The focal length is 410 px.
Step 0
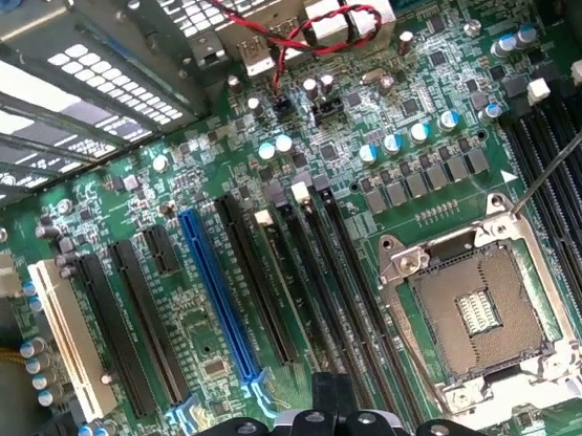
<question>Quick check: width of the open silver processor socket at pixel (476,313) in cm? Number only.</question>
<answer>7.8</answer>
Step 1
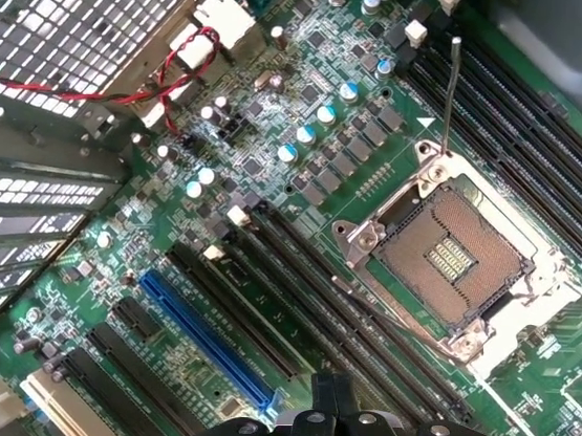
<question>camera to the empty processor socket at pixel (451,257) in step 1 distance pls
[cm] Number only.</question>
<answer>20.2</answer>
